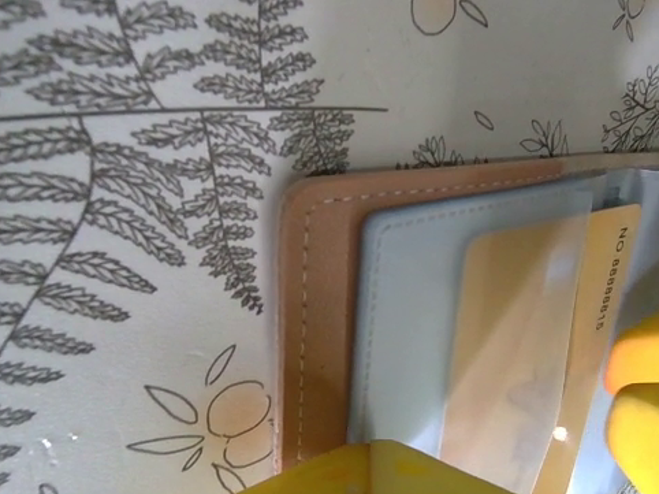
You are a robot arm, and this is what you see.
Estimate how far the spot at pixel (84, 192) lies from the spot at pixel (424, 474) in the physical scene. Report lengths in millimeters. Tell me briefly.
Answer: approx 58 millimetres
What's the z-distance of the spot at pixel (203, 286) from the camera in millimeters? Answer in a sentence.
Answer: That's 73 millimetres.
I need the actual distance from the spot at pixel (187, 491) to the spot at pixel (203, 286), not the on-screen one. Report lengths in millimeters. Answer in a sentence.
Answer: I'd say 35 millimetres.
which is nearer, the spot at pixel (428, 88) or the spot at pixel (488, 393)
Tell me briefly.
Answer: Should be the spot at pixel (428, 88).
What's the length of the vector from the spot at pixel (428, 88) to the spot at pixel (488, 393) in millimeters? Tell me briefly.
Answer: 62 millimetres
What's the range from the camera to the spot at pixel (187, 491) in millimeters? Tell me briefly.
Answer: Estimated at 82 millimetres.
